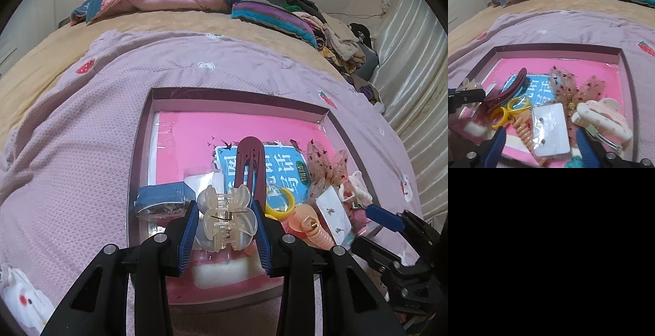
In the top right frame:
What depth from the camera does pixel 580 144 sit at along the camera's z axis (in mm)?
102

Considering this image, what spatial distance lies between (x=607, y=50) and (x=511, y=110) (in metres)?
0.213

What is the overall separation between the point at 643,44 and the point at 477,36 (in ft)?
2.280

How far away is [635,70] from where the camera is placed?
231 millimetres

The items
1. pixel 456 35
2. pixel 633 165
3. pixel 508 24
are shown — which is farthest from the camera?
pixel 456 35

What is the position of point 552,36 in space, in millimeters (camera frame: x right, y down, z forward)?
(3, -134, 357)

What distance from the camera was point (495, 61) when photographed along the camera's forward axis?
1.044 ft

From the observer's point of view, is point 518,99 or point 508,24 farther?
point 508,24

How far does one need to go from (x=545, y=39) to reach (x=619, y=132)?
29.7 centimetres

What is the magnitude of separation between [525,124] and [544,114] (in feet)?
0.090

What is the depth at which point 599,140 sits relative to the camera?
12.6 centimetres

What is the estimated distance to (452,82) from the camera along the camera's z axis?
0.980 feet

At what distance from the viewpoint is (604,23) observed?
400 millimetres

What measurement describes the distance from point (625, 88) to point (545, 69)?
15.5 cm

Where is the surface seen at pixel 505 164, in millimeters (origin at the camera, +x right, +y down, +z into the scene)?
(-60, 107, 146)

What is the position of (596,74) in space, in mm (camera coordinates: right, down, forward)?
(85, -19, 240)

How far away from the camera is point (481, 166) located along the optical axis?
0.060 meters

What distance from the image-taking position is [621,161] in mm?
65

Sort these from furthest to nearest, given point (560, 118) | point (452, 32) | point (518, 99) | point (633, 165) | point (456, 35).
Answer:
point (452, 32) > point (456, 35) > point (518, 99) > point (560, 118) > point (633, 165)

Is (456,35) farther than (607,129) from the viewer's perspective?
Yes

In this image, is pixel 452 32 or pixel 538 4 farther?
pixel 452 32

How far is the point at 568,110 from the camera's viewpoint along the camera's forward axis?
0.553 feet

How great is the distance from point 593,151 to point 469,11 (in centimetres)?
282.4
